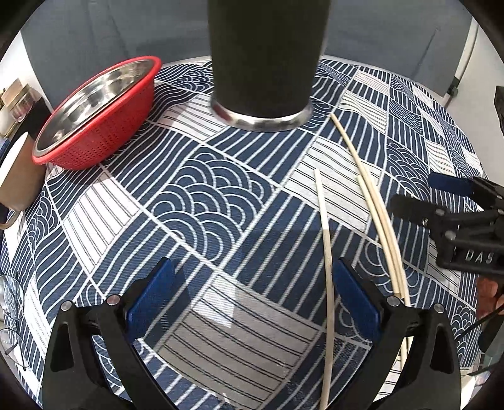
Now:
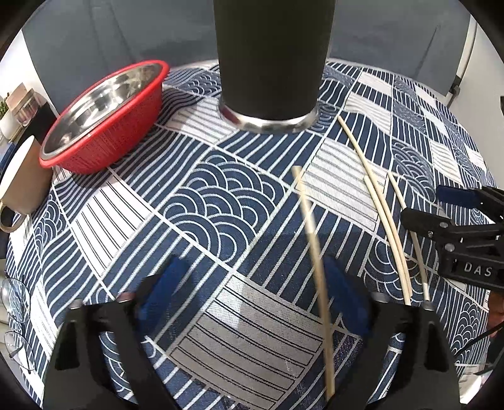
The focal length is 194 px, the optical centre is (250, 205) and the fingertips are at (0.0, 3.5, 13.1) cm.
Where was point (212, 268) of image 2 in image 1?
[198, 267]
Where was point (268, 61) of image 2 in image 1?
[260, 58]
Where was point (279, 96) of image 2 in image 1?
[271, 93]
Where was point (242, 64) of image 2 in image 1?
[233, 61]
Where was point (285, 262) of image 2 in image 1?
[271, 262]
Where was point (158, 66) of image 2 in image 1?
[150, 62]
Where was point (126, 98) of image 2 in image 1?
[118, 94]
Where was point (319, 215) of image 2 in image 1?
[307, 215]
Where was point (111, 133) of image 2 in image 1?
[103, 129]
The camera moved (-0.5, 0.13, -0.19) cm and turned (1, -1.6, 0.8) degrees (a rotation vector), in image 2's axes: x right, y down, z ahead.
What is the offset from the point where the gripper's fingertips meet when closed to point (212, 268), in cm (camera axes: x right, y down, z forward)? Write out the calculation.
Match in image 1: (198, 267)
Lens distortion: small
With the camera's turn undone = (198, 267) rotated by (-1, 1.6, -0.8) degrees = (204, 271)
Parallax in x = 204 - 212 = -8 px, too small to triangulate
Depth: about 11.8 cm
Right of the camera: about -2.5 cm
Down from the camera: about 4.0 cm
Offset = (right, down, depth) - fingertips = (-2.5, 4.0, 11.8) - (0.0, 3.5, 13.1) = (-2.5, 0.5, -1.3) cm
Between the fingers? maybe
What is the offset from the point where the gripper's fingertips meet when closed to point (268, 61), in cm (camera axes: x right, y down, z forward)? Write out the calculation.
Match in image 1: (260, 58)
Lens distortion: too large to triangulate
Depth: about 11.9 cm
Right of the camera: about 1.4 cm
Down from the camera: about -11.1 cm
Offset = (right, down, depth) - fingertips = (1.4, -11.1, 11.9) - (0.0, 3.5, 13.1) = (1.4, -14.6, -1.2) cm
Between the fingers? no
